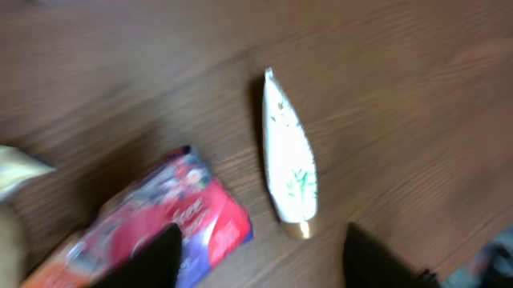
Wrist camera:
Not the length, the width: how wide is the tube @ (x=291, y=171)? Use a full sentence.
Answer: The true width of the tube @ (x=291, y=171) is 5.7 centimetres.
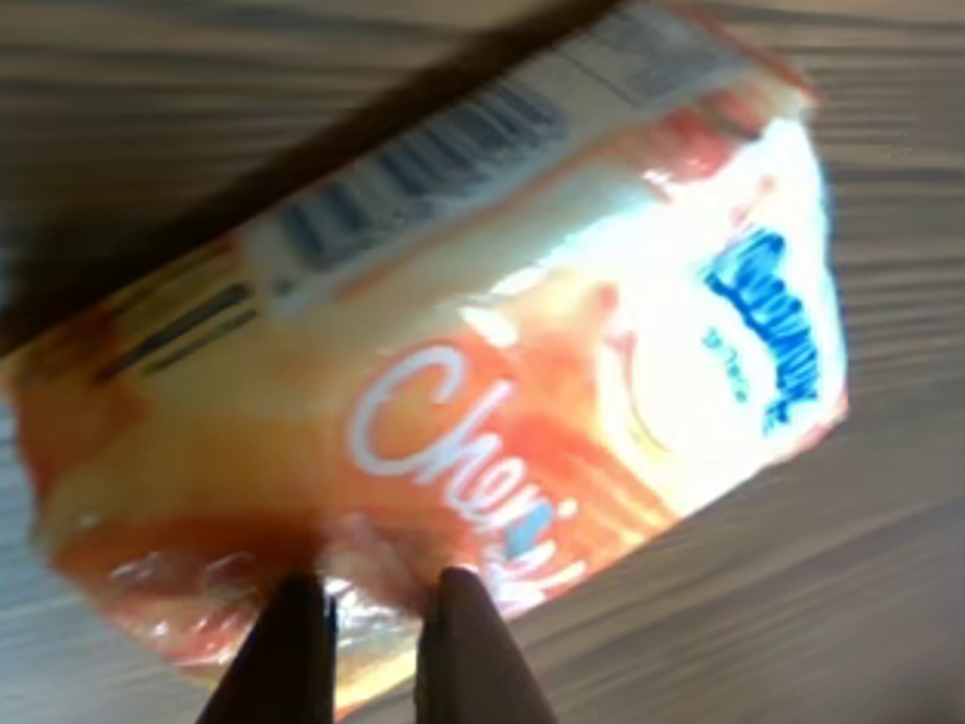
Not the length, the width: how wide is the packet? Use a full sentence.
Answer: The true width of the packet is 4.7 centimetres.
